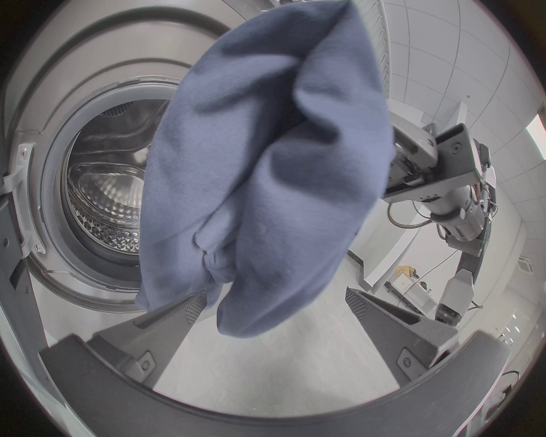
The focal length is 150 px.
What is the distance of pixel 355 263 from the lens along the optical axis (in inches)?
88.05

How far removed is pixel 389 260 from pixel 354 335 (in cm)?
100.3

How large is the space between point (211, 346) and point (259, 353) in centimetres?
19.2

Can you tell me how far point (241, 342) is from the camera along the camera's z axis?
1.510 ft

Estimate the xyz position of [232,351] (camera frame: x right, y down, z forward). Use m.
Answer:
(-0.147, 0.484, 0.412)

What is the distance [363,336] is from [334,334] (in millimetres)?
315

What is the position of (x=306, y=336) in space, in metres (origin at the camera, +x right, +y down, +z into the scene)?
(0.173, 0.609, 0.626)

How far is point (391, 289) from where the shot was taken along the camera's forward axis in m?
1.85

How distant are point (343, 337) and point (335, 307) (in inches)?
10.72

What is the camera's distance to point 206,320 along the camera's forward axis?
46.9cm

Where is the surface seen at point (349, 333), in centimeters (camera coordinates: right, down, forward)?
(51.6, 77.1, 76.0)

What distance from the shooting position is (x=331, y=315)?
852 millimetres

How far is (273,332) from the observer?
22.54 inches

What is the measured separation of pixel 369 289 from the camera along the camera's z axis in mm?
1460

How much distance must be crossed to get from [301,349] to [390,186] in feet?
2.52

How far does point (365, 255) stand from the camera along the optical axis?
2.28 metres

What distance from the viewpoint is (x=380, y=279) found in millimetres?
1442
